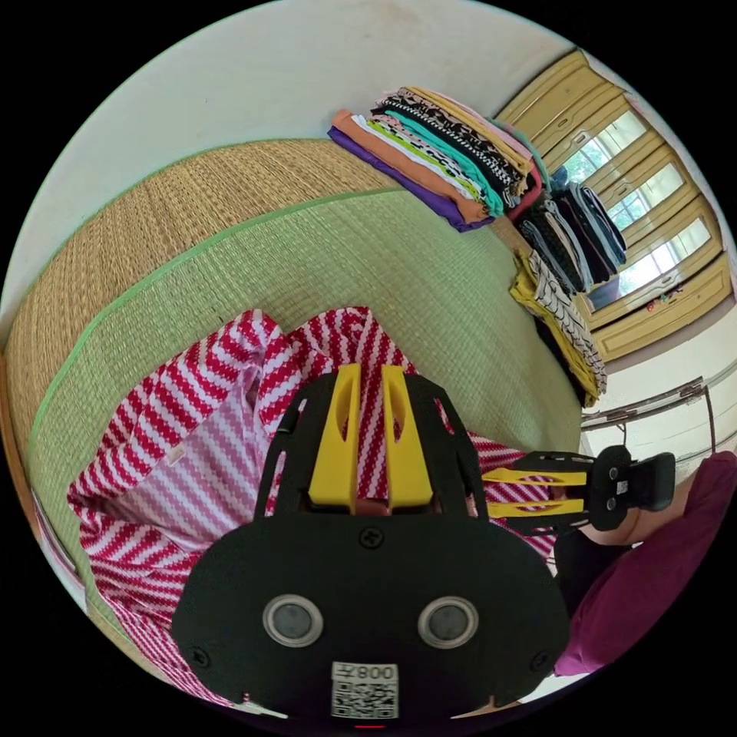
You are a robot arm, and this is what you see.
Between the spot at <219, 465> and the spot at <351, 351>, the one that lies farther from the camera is the spot at <351, 351>.
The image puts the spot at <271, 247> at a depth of 28 cm.
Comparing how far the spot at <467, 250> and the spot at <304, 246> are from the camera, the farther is the spot at <467, 250>.
